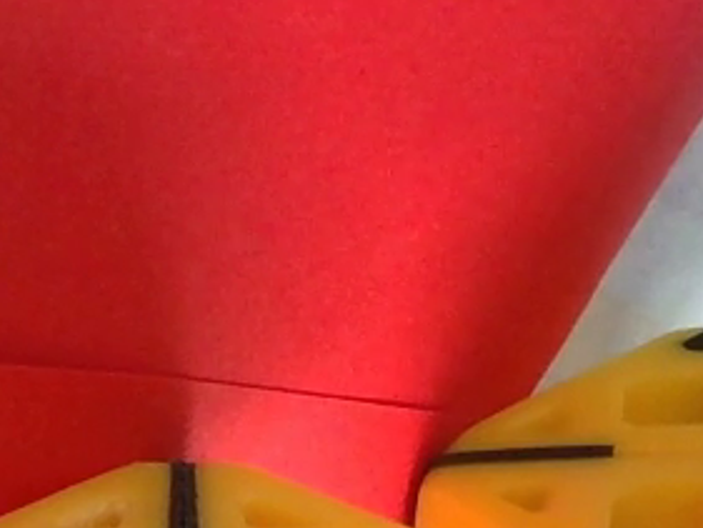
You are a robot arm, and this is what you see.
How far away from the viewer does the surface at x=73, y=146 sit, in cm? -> Approximately 6.8 centimetres.
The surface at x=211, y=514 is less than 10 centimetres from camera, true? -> yes
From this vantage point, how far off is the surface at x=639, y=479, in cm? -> The surface at x=639, y=479 sits about 11.4 centimetres away.
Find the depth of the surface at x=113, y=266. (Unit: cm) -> It's roughly 7.6 centimetres from the lens.
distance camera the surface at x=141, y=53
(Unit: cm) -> 6.8 centimetres from the camera.
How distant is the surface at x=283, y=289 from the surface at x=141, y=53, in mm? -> Close to 31 millimetres.
